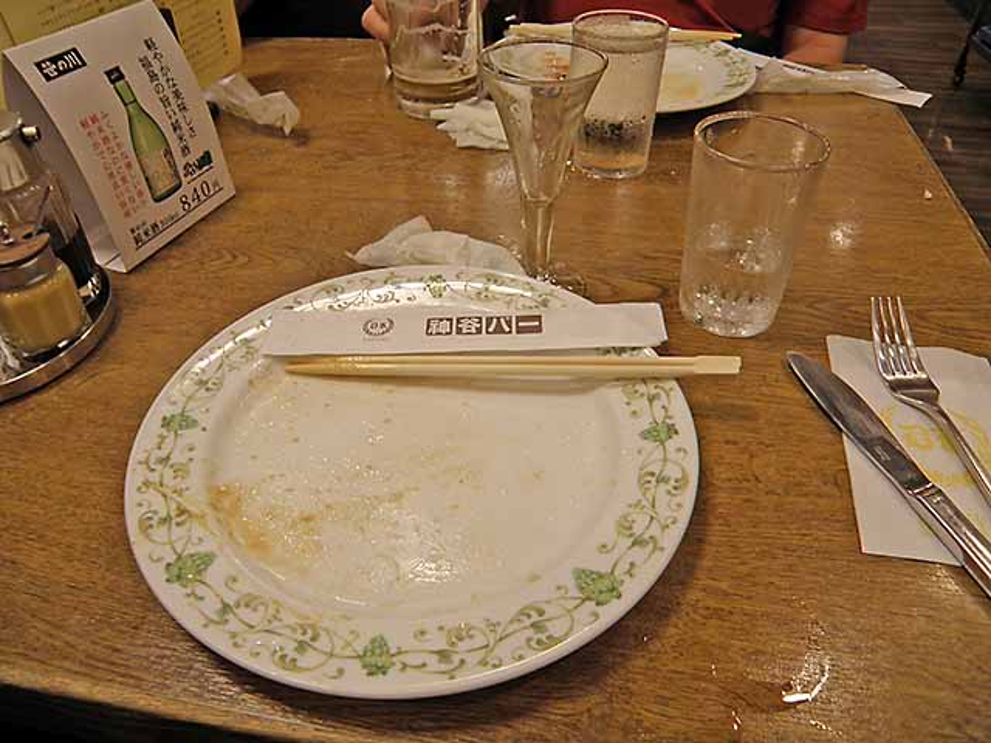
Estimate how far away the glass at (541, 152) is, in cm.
42.5
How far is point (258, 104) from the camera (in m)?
0.623
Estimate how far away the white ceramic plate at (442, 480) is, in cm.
34.3
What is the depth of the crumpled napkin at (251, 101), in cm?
63.8
